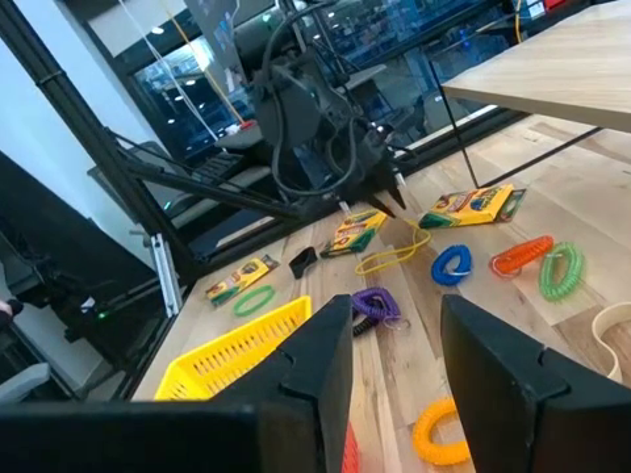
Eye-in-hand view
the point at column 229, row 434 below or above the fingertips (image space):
Below.
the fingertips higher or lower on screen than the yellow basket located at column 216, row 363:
Higher.
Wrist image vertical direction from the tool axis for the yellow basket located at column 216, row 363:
Down.
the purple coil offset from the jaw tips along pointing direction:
0.253 m.
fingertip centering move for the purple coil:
0.001 m left and 0.150 m down.
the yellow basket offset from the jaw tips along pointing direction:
0.241 m.
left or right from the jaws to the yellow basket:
Left.
